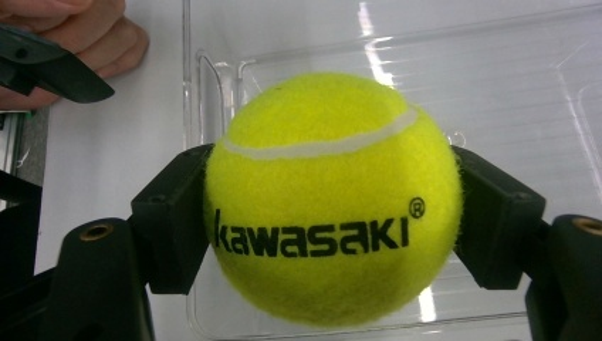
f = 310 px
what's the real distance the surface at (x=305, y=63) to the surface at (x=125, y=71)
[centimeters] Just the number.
13.2
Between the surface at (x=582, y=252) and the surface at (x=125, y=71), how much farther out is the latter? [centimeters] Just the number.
16.5
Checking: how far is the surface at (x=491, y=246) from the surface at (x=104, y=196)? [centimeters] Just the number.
21.9
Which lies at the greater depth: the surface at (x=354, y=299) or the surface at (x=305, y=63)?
surface at (x=305, y=63)
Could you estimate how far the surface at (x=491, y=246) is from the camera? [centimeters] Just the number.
7.4
